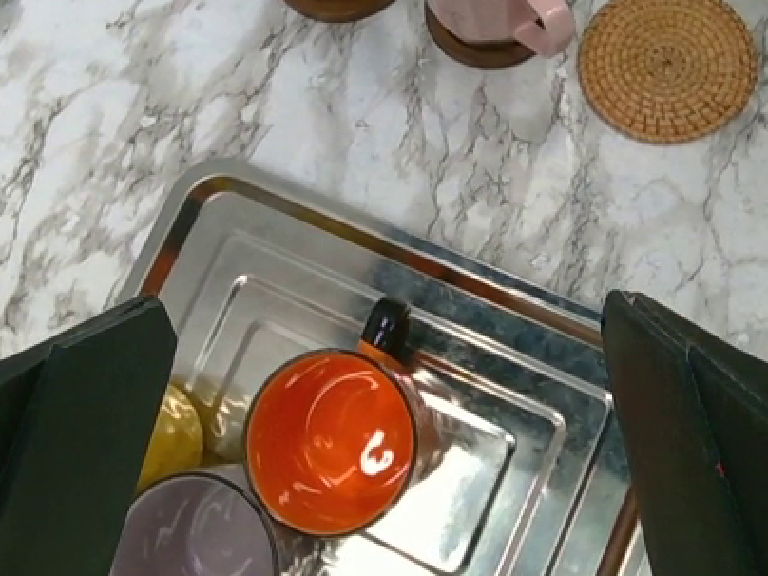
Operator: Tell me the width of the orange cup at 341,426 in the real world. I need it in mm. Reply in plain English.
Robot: From the image, the width of the orange cup at 341,426 is estimated at 93 mm.
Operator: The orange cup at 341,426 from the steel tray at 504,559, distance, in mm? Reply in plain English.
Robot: Measured point to point, the orange cup at 341,426 and the steel tray at 504,559 are 119 mm apart.
